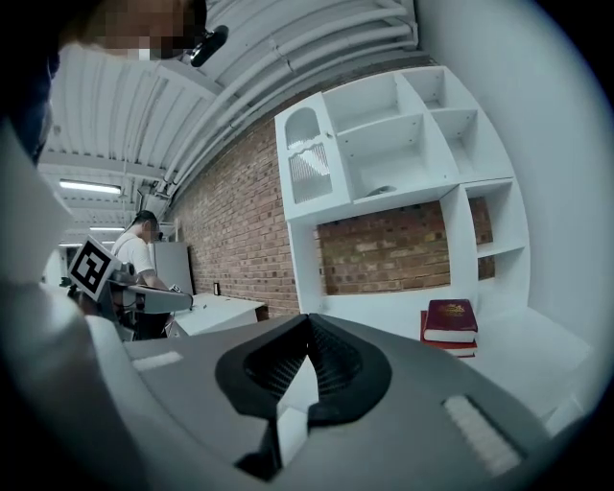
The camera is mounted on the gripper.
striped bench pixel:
Can't see any striped bench
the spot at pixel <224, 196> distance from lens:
137.4 cm
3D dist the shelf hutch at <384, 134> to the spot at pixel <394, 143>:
10.1 cm
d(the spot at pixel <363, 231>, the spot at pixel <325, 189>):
35.9 cm
